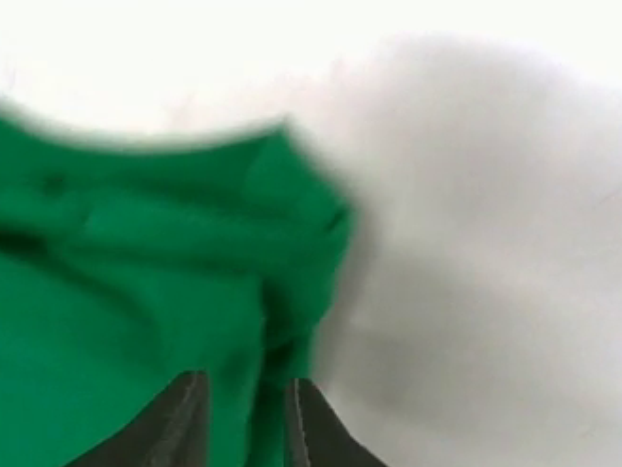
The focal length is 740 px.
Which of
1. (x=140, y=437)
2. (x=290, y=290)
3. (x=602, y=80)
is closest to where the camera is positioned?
(x=140, y=437)

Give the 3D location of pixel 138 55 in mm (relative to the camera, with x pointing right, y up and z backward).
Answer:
(-47, 48, -207)

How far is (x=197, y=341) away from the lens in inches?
8.19

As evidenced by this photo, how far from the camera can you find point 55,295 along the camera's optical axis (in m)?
0.221

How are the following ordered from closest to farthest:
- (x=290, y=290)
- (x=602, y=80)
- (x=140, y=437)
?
(x=140, y=437) < (x=602, y=80) < (x=290, y=290)

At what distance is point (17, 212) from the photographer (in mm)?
220

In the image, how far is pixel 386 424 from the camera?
0.220 meters

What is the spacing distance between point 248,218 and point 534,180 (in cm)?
7.5

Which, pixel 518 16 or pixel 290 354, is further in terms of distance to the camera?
pixel 290 354

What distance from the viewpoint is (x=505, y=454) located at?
0.702 ft

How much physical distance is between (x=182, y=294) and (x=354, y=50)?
0.080 meters

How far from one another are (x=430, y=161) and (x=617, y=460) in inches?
3.93

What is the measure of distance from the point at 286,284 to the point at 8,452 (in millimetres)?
122

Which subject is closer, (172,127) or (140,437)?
(140,437)

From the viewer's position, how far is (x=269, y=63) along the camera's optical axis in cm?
19.9

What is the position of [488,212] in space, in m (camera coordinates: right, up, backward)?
(0.046, 0.005, -0.196)

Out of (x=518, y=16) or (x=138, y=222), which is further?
(x=138, y=222)

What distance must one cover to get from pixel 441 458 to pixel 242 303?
7.7cm

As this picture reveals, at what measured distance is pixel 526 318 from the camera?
20.2cm

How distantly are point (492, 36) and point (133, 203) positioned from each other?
104mm

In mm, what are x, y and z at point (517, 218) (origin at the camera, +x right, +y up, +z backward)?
(53, 3, -195)

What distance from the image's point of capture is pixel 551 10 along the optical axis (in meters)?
0.181

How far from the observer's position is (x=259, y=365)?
0.208 metres
